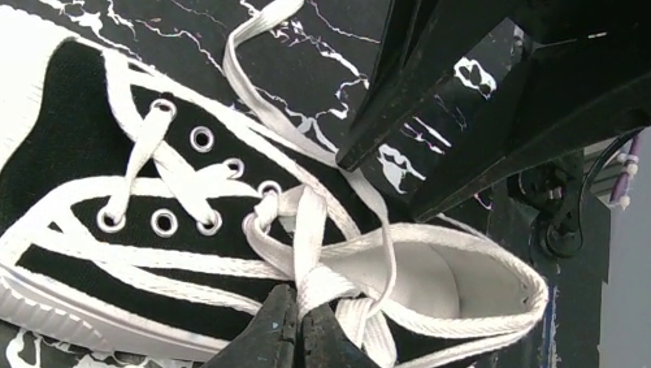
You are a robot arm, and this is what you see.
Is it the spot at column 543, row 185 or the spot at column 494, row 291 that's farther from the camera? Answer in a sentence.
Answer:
The spot at column 543, row 185 sits farther back.
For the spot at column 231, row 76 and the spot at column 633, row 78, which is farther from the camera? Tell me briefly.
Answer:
Farther: the spot at column 231, row 76
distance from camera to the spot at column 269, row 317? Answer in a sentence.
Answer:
The depth is 0.116 metres.
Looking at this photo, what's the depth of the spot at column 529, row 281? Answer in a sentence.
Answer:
That's 0.209 metres.
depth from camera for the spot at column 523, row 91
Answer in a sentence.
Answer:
I'd say 0.187 metres.
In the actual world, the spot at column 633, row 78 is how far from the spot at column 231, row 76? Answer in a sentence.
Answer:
It comes to 0.170 metres.
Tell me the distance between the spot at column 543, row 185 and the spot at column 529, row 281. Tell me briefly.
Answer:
About 0.193 metres, straight-line.
